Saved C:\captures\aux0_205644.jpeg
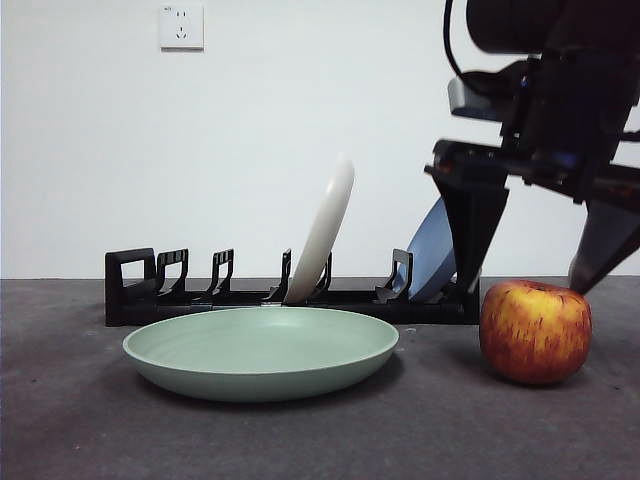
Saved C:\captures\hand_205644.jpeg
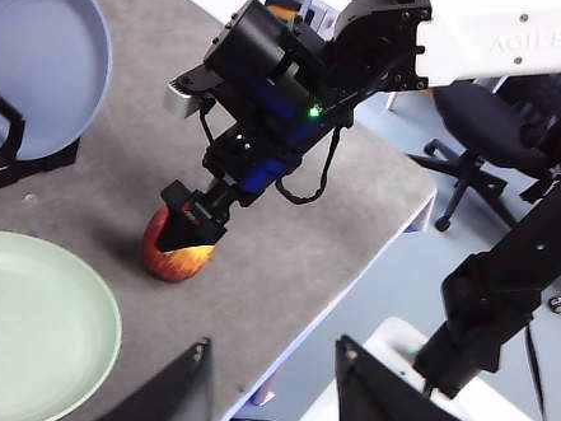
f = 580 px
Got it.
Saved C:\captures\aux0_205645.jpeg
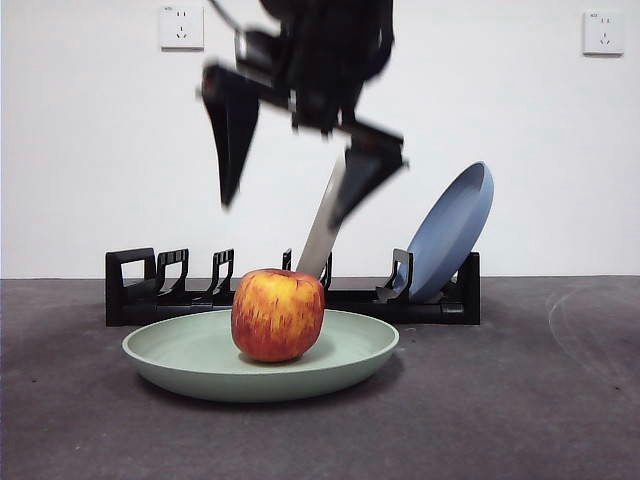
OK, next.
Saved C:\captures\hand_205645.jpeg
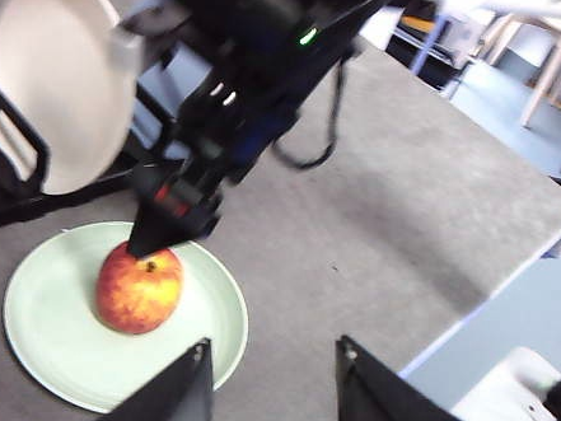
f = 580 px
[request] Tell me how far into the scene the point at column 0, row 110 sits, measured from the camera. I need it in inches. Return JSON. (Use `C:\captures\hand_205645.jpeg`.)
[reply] {"result_in": 22.1}
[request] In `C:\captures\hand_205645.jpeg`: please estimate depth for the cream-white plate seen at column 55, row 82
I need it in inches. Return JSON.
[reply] {"result_in": 22.5}
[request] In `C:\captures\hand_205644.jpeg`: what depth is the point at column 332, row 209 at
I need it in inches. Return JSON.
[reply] {"result_in": 31.9}
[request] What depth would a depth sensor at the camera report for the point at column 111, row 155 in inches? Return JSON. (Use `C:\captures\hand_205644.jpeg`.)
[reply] {"result_in": 27.8}
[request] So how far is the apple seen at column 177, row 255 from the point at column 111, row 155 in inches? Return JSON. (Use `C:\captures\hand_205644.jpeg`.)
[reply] {"result_in": 8.2}
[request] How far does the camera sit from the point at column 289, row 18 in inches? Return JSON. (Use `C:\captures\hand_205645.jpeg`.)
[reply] {"result_in": 12.5}
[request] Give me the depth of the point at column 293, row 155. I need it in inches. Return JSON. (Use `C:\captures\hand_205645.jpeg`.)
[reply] {"result_in": 30.4}
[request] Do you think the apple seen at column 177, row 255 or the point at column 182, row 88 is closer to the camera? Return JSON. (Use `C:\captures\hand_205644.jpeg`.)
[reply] {"result": "point at column 182, row 88"}
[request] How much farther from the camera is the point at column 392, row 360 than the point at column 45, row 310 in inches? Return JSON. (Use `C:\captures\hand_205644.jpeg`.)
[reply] {"result_in": 5.1}
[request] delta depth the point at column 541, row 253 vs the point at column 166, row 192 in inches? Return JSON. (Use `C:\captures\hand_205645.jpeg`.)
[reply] {"result_in": 17.1}
